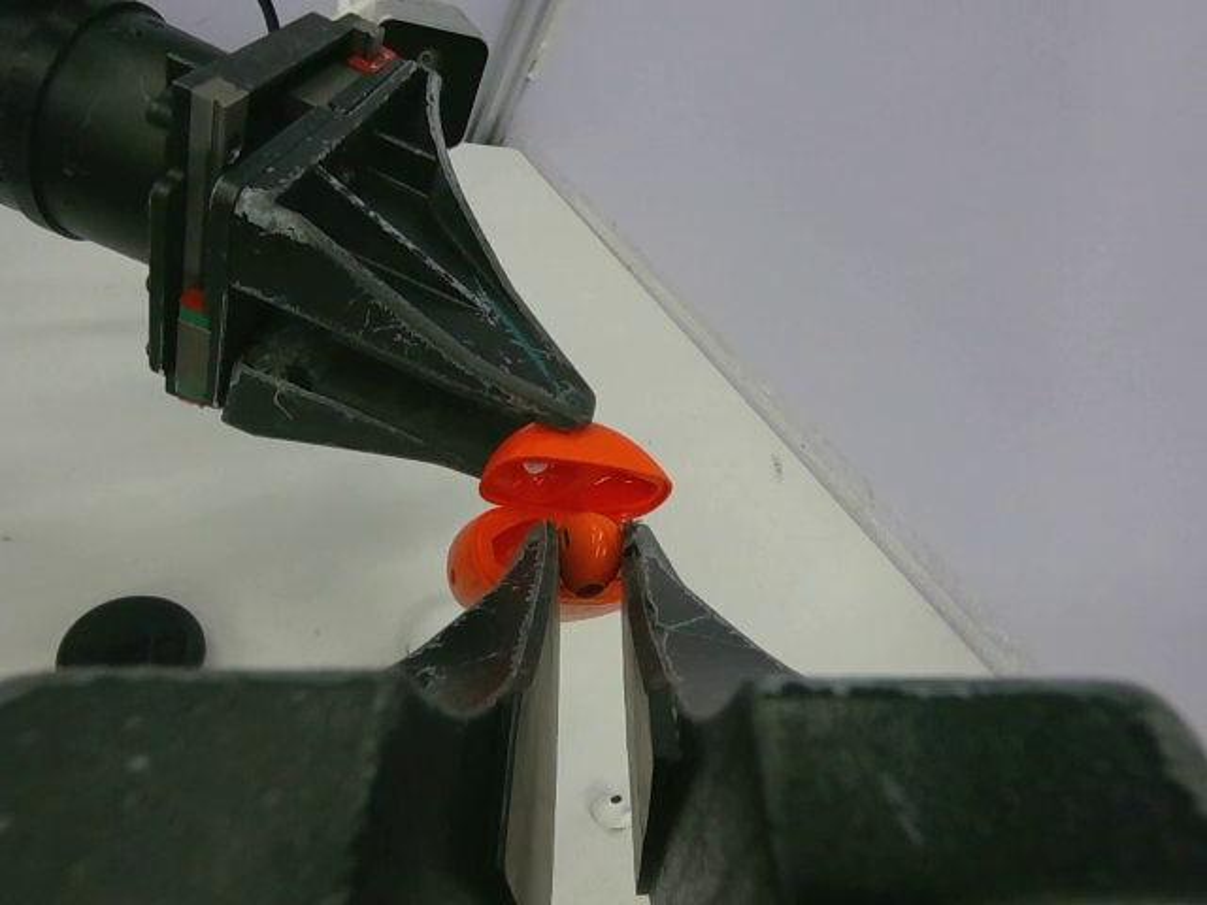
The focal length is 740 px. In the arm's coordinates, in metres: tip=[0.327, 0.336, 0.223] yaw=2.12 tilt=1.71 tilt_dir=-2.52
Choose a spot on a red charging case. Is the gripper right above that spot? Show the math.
Red charging case: at (547, 476)
Where the gripper would land: (591, 541)
Error right in the image ≈ -0.009 m
Error up in the image ≈ 0.017 m
Image right, in the arm's axes = (cos(yaw), sin(yaw)) = (cos(2.12), sin(2.12)) = (-0.522, 0.853)
Image up, in the arm's axes = (-sin(yaw), cos(yaw)) = (-0.853, -0.522)
Move = error right × image right + error up × image up = -0.009 × (-0.522, 0.853) + 0.017 × (-0.853, -0.522) = (-0.010, -0.017) m
Target = tip + move = (0.327, 0.336) + (-0.010, -0.017) = (0.317, 0.319) m
Length of the move = √((-0.010)² + (-0.017)²) = 0.01972 m
Lined up (within 0.02 m)? 0.01972 < 0.02, so yes
